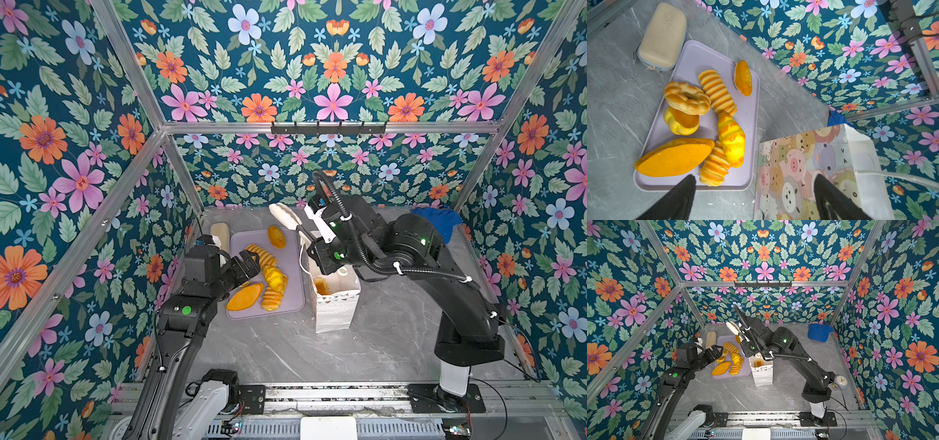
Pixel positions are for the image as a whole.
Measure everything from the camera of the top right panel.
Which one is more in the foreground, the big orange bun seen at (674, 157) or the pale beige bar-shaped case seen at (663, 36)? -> big orange bun
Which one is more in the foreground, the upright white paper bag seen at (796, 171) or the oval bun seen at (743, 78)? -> upright white paper bag
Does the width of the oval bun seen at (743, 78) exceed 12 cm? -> no
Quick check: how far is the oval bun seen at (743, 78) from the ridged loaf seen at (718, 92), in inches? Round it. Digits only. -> 4
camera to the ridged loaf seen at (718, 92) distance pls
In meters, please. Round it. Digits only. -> 0.34
